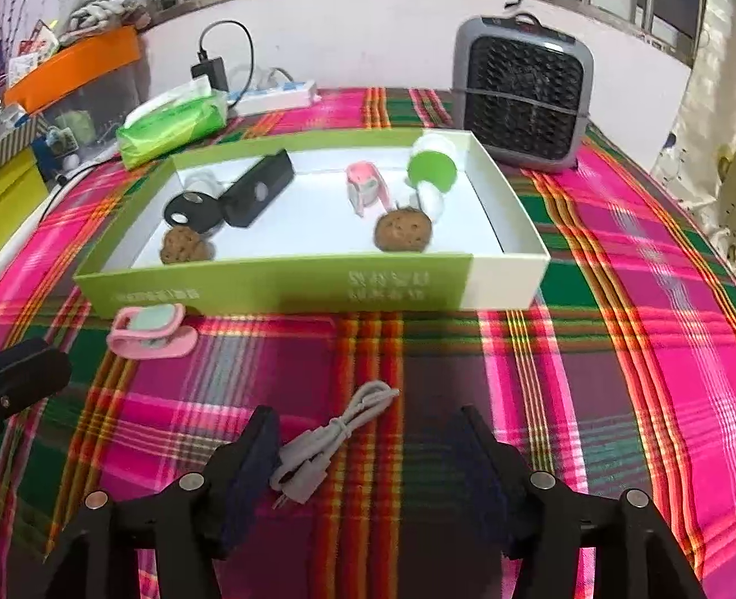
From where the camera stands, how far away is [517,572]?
0.273ft

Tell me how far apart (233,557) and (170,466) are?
0.150ft

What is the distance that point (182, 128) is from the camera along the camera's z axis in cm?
32.3

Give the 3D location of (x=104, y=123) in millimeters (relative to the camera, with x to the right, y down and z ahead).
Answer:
(-461, -323, 420)

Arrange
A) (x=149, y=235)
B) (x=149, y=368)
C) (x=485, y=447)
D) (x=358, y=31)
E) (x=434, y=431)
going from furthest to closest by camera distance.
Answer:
(x=358, y=31) → (x=149, y=235) → (x=149, y=368) → (x=434, y=431) → (x=485, y=447)

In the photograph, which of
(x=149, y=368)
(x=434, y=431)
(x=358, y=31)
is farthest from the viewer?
(x=358, y=31)

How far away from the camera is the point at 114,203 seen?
10.56 inches

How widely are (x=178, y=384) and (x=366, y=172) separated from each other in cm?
17.1

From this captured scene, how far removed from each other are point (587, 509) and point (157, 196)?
29.7 cm

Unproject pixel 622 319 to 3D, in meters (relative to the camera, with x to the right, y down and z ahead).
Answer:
(0.143, 0.009, 0.156)

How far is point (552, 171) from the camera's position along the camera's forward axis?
260 mm

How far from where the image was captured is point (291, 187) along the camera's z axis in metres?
0.24

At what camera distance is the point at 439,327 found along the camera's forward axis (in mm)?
156

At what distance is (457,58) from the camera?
8.98 inches

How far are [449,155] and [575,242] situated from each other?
4.12 inches

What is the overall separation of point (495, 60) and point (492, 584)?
0.32 metres

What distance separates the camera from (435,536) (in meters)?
0.10

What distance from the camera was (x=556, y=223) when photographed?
214mm

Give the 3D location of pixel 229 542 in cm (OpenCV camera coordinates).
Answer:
(-3.0, 5.3, 5.8)

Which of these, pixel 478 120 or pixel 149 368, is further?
pixel 478 120

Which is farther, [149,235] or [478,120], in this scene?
[478,120]

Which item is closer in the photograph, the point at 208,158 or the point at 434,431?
the point at 434,431

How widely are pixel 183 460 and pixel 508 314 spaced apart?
0.530ft
